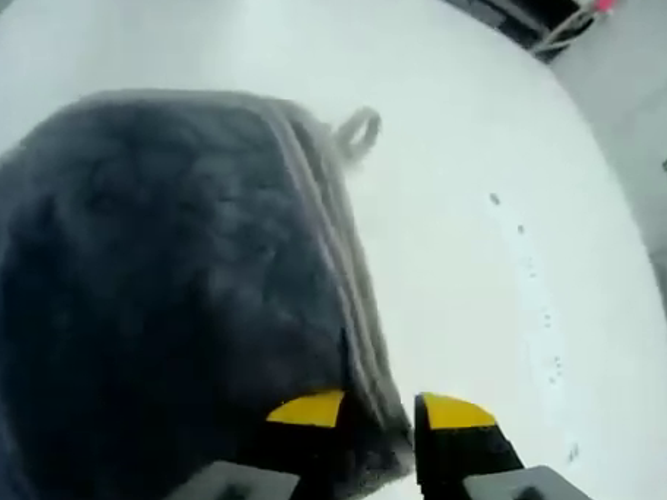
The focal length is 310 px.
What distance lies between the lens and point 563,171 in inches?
12.96

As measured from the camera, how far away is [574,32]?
143.9 centimetres

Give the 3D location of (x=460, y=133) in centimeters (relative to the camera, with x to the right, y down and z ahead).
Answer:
(11.0, -10.4, 24.6)

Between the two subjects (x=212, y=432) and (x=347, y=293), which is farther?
(x=347, y=293)

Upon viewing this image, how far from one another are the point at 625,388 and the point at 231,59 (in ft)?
1.735

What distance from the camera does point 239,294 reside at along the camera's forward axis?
0.111 metres

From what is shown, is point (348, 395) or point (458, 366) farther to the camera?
point (458, 366)

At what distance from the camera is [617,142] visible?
1.526 metres

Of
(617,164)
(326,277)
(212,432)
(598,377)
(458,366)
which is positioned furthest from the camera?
(617,164)

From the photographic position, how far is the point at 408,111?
22.9cm

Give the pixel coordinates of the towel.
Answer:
(106, 328)

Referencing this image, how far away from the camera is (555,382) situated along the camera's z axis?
18.2cm

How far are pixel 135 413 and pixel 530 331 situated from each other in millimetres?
242

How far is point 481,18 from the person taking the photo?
5.141 feet

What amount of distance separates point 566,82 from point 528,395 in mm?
2781

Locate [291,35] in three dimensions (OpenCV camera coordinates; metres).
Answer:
(-0.041, -0.181, 0.217)

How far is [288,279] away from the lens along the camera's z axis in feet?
0.392

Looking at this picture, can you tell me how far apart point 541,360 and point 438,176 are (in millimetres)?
161
